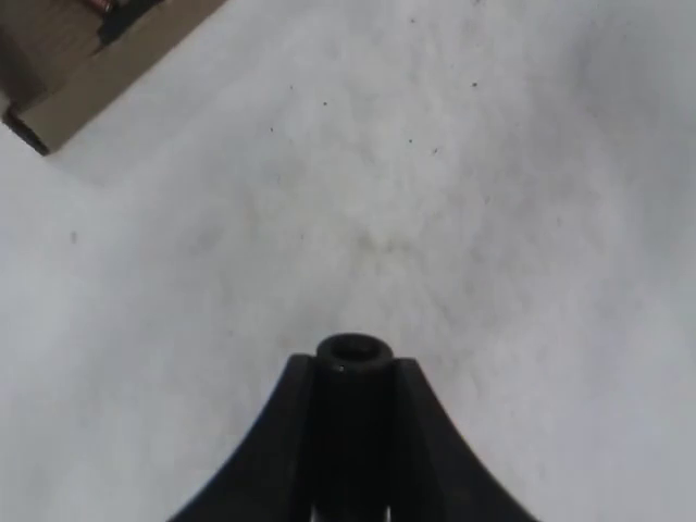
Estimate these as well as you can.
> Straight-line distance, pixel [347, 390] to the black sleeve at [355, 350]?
0.5 inches
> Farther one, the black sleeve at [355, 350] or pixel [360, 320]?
pixel [360, 320]
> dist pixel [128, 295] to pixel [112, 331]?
0.7 inches
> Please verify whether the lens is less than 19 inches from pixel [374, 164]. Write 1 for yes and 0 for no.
1
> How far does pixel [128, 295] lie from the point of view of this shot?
9.7 inches
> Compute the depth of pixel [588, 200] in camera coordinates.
11.6 inches
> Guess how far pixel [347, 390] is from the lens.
4.1 inches
